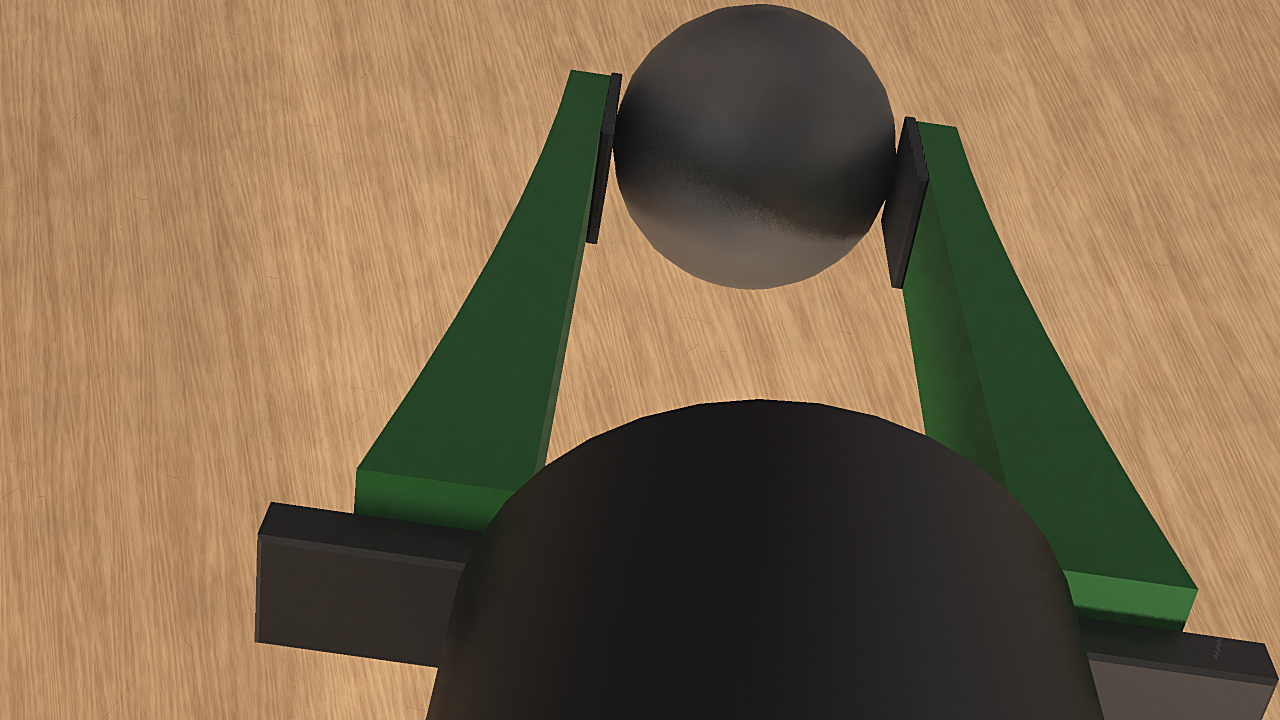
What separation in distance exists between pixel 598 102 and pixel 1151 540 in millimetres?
111

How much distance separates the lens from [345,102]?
1591 millimetres

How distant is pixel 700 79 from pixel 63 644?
1.21m

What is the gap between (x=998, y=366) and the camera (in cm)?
19.0

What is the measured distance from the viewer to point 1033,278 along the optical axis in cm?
148.0

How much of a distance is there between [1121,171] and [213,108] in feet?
2.75

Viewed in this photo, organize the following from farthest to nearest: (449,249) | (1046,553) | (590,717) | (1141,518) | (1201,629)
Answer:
(449,249) → (1201,629) → (1141,518) → (1046,553) → (590,717)

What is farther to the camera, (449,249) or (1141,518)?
(449,249)

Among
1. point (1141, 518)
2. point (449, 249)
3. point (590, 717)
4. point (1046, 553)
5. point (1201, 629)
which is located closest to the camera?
point (590, 717)

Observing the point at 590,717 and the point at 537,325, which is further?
the point at 537,325

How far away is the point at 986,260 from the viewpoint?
21.4cm

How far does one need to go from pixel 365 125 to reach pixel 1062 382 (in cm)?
143.8

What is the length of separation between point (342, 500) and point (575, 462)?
126.8cm

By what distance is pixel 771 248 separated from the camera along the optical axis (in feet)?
0.80

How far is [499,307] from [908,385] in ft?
4.15

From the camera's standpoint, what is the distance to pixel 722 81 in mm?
239

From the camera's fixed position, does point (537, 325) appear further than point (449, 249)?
No

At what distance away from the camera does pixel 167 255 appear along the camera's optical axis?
59.35 inches

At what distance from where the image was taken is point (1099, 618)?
158mm

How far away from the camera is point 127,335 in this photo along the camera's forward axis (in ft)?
4.81

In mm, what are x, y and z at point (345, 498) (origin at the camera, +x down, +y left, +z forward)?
(113, 239, 1384)

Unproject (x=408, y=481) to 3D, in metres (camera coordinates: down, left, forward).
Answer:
(0.011, 0.021, 0.155)

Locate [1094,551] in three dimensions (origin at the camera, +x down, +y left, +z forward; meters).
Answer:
(0.018, -0.043, 0.159)
